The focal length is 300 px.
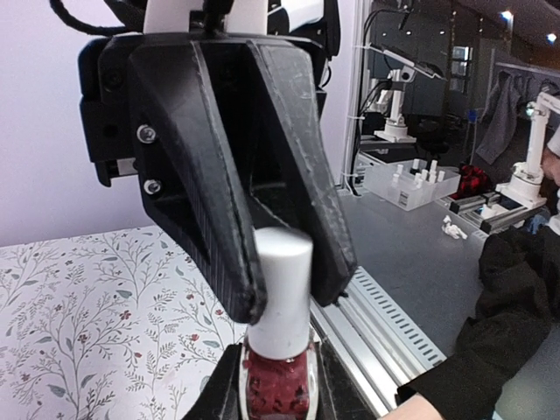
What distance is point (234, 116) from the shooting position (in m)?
0.10

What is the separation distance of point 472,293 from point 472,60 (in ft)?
16.00

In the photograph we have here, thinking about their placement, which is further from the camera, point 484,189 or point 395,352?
point 484,189

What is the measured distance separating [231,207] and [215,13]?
0.257ft

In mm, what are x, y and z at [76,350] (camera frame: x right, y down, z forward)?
(-272, 196, 309)

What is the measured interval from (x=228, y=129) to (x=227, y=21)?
48 millimetres

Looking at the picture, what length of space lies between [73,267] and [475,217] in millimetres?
939

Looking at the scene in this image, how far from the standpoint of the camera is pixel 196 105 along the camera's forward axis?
6.9cm

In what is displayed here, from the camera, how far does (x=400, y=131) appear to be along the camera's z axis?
128.5cm

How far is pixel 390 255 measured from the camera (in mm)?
532

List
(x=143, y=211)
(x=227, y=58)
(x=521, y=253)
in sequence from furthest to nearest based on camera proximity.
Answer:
(x=143, y=211), (x=521, y=253), (x=227, y=58)

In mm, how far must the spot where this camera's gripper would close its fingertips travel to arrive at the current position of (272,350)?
30

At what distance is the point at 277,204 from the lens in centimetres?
10.1

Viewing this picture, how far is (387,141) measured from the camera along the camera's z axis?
1.27m

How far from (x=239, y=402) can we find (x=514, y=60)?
445.7 cm

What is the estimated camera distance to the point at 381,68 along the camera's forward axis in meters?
0.69

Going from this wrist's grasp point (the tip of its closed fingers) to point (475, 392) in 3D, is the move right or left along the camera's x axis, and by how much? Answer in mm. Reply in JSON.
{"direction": "right", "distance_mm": 205}

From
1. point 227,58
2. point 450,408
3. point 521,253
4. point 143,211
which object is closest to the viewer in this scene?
point 227,58

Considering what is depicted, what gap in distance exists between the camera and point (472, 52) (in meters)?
3.58

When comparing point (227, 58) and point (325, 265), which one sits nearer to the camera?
point (325, 265)

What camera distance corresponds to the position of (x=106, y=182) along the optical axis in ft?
0.39

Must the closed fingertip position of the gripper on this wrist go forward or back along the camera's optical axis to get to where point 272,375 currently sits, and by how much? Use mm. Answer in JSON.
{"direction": "back", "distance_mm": 26}

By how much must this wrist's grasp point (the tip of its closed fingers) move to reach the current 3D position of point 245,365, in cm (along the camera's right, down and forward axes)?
(-0.9, -0.9, -2.1)

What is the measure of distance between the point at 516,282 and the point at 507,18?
540.1 cm

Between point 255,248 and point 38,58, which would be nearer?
point 255,248

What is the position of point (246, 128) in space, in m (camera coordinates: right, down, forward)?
(-0.011, -0.027, 0.101)

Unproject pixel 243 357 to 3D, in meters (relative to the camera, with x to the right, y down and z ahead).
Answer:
(-0.009, 0.041, 0.074)
